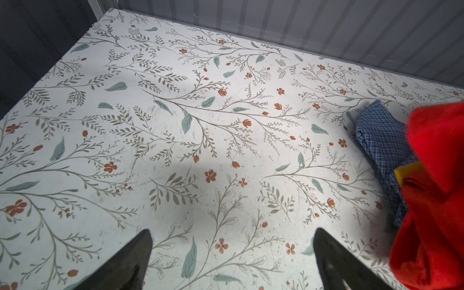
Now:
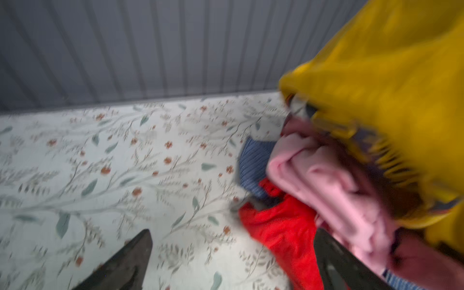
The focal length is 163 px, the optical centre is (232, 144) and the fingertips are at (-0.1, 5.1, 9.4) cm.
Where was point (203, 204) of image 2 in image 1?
[309, 164]
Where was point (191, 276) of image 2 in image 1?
[288, 225]
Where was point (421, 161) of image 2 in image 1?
out of view
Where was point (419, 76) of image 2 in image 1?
out of view
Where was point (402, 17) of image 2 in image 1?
out of view
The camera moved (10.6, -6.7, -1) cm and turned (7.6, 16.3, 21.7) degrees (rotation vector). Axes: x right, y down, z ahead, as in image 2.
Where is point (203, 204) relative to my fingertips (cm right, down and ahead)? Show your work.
Match in image 1: (309, 164)
Lens distortion: small
Corrected for the turn = (309, 164) rotated by (-7.6, -16.3, -21.7) degrees = (265, 164)
Parallax in x = 265 - 203 = 62 px
Pixels from centre = 265 - 232 = 33 px
Depth = (focal length * move right - pixels from centre * move ahead) / parallax = (163 * 10.6 - 33 * (-1)) / 62 = (1727.8 - (-33)) / 62 = 1760.8 / 62 = 28.4 cm
Right of the camera ~ -4.9 cm
Down from the camera ~ 9.7 cm
From the fingertips = (right, down, depth) - fingertips = (-4.9, 9.7, 28.4) - (-0.1, 5.1, 9.4) = (-4.8, 4.6, 19.0) cm
Is that point where the fingertips would close? no
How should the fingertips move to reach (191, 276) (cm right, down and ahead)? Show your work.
Match in image 1: (288, 225)
Lens distortion: small
Corrected for the turn = (288, 225) rotated by (-7.6, -16.3, -21.7) degrees = (272, 227)
Parallax in x = 272 - 191 = 81 px
Pixels from centre = 272 - 232 = 40 px
Depth = (focal length * move right - pixels from centre * move ahead) / parallax = (163 * 10.6 - 40 * (-1)) / 81 = (1727.8 - (-40)) / 81 = 1767.8 / 81 = 21.8 cm
Right of the camera ~ -5.5 cm
Down from the camera ~ 16.5 cm
From the fingertips = (right, down, depth) - fingertips = (-5.5, 16.5, 21.8) - (-0.1, 5.1, 9.4) = (-5.4, 11.4, 12.4) cm
Is that point where the fingertips would close? no
